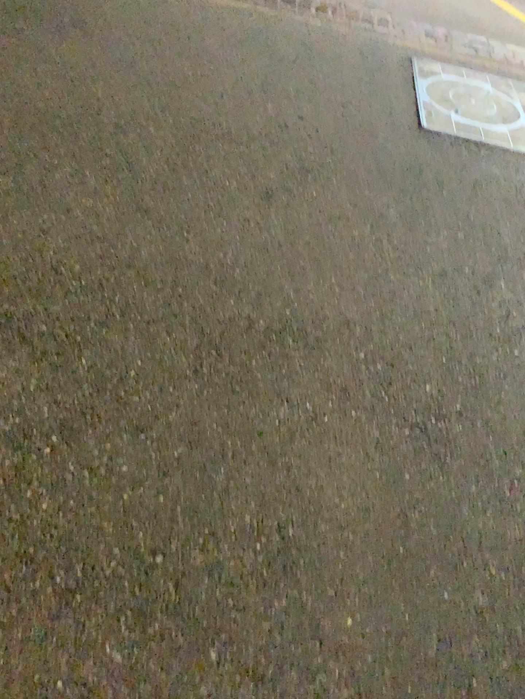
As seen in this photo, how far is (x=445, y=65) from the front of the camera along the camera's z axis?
4.21 metres

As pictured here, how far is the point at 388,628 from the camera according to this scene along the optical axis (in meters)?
1.39

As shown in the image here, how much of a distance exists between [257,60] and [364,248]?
76.7 inches

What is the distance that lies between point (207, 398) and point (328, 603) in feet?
2.21

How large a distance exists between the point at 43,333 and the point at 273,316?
2.55 ft

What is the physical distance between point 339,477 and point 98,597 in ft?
2.35

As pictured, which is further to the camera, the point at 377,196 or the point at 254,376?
the point at 377,196

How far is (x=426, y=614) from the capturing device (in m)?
1.43

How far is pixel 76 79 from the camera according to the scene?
3076mm

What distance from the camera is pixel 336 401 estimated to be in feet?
6.11

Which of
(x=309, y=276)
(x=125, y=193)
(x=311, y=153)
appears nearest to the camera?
(x=309, y=276)

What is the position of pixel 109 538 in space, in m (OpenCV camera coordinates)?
(-0.37, 0.48, 1.43)

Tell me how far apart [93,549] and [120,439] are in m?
0.32

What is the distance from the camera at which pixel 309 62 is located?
12.6 ft

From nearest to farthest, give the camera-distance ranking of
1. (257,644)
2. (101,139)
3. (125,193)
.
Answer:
(257,644) < (125,193) < (101,139)

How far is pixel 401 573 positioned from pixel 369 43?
401cm

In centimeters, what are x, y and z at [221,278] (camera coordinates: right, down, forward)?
(-15, -24, 217)

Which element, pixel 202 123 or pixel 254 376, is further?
pixel 202 123

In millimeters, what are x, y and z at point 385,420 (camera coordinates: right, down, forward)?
(397, 251, 1850)

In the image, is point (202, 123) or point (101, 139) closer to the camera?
point (101, 139)

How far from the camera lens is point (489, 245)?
268cm

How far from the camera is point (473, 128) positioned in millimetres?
3502

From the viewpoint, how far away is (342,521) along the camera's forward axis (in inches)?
61.8
